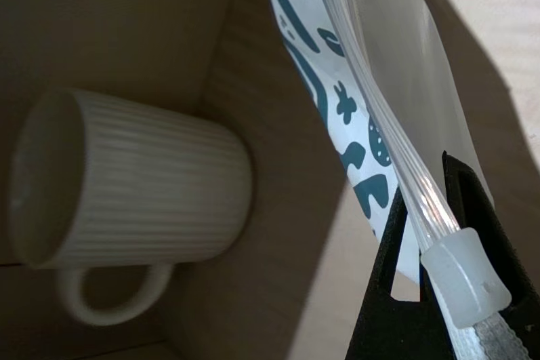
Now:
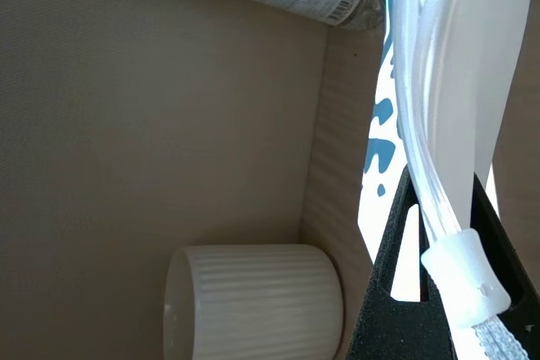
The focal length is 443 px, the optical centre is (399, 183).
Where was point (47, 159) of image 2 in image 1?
out of view
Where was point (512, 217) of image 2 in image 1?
[471, 89]
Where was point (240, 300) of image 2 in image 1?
[138, 157]
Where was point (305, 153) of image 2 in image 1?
[213, 26]
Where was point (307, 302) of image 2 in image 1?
[213, 178]
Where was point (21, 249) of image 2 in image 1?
out of view
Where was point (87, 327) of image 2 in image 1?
out of view
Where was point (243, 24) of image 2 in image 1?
out of view
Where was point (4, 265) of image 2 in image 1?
out of view
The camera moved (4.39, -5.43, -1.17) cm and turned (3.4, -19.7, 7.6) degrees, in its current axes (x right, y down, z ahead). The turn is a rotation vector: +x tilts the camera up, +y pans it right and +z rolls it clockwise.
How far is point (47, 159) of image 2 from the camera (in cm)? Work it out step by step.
Match in image 1: out of view, so can't triangulate
Depth ≈ 25.3 cm
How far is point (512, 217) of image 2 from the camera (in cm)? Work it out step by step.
Match in image 1: (471, 89)
Lens distortion: small
With the camera's turn undone = (471, 89) rotated by (-3.4, 19.7, -7.6) degrees = (628, 86)
Parallax in y = 86 - 217 = -131 px
Pixels from centre = 86 - 183 = -97 px
Depth = (focal length * move down - pixels from centre * move ahead) / parallax = (443 * (-5.43) - (-97) * (-1.17)) / (-131) = (-2405.49 - 113.49) / (-131) = -2518.98 / (-131) = 19.2 cm
